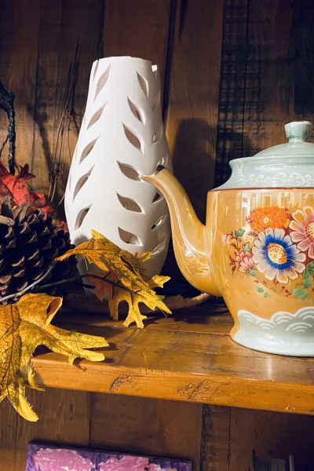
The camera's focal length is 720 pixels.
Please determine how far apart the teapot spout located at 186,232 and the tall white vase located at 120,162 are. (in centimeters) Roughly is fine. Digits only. 9
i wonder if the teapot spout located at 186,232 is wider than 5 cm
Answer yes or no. No
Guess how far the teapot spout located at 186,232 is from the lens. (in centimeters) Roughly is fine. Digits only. 60
